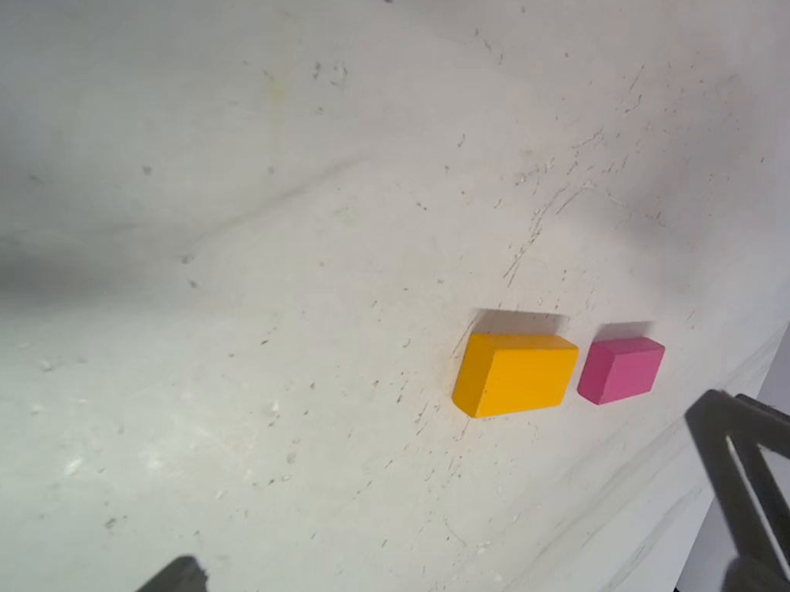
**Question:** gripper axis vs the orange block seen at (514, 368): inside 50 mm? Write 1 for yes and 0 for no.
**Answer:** 1

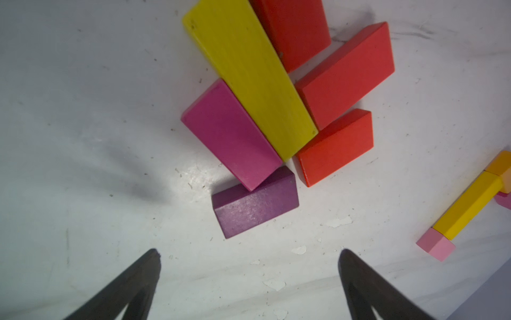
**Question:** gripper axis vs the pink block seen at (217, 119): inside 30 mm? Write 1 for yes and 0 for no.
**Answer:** 0

